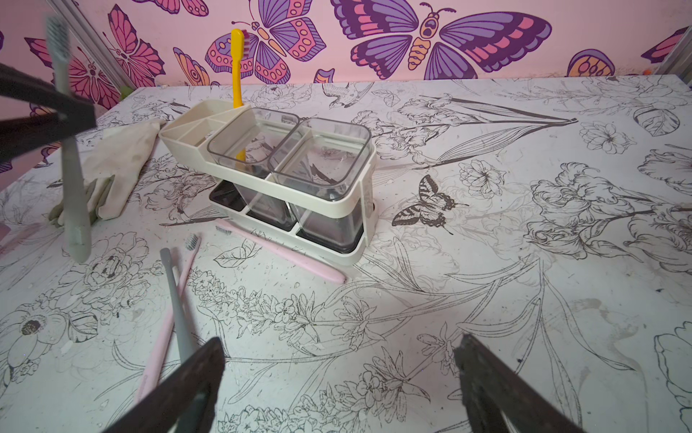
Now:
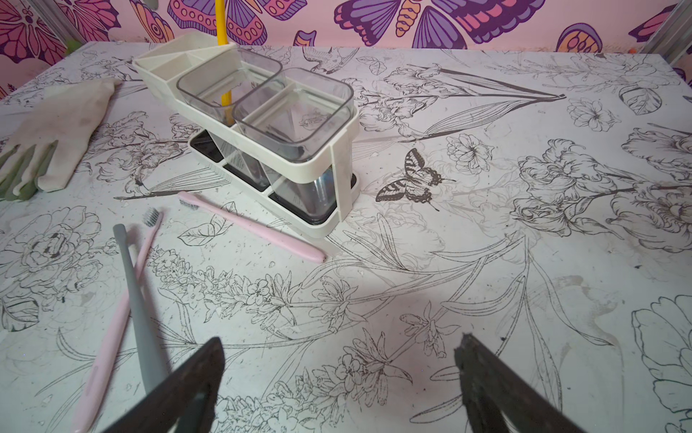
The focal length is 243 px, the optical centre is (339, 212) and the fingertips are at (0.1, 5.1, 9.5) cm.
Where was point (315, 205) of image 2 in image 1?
[344, 234]
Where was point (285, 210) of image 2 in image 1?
[311, 242]
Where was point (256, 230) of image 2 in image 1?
[283, 253]
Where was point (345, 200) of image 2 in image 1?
[370, 229]
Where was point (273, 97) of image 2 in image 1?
[295, 145]
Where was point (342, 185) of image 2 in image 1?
[368, 216]
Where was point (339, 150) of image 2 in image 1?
[365, 185]
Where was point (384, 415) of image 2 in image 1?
[403, 431]
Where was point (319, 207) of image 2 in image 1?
[346, 236]
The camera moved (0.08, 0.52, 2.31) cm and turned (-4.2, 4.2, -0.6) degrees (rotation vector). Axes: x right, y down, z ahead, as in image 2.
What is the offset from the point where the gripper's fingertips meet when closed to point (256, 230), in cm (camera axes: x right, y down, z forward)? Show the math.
In image 1: (283, 253)
Lens distortion: small
With the camera's turn undone = (283, 253) rotated by (4.2, -4.2, 0.6) degrees = (264, 235)
Shift in x = 264 - 256 = 8 px, too small to triangulate
Depth by eye ≈ 25.0 cm
Right of the camera ≈ -8.5 cm
Down from the camera ≈ 1.7 cm
Offset = (right, down, depth) - fingertips = (-8.5, 1.7, 25.0) - (0.1, 5.1, 9.5) = (-8.6, -3.4, 15.5) cm
Between the fingers? no
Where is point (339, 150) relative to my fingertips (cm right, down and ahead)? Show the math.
In image 1: (365, 185)
Lens distortion: small, but non-square pixels can throw off triangulation
Depth by eye ≈ 18.5 cm
Right of the camera ≈ 0.0 cm
Down from the camera ≈ -4.4 cm
Offset = (right, down, depth) - fingertips = (0.0, -4.4, 18.5) - (0.1, 5.1, 9.5) = (-0.1, -9.5, 9.0) cm
Between the fingers? no
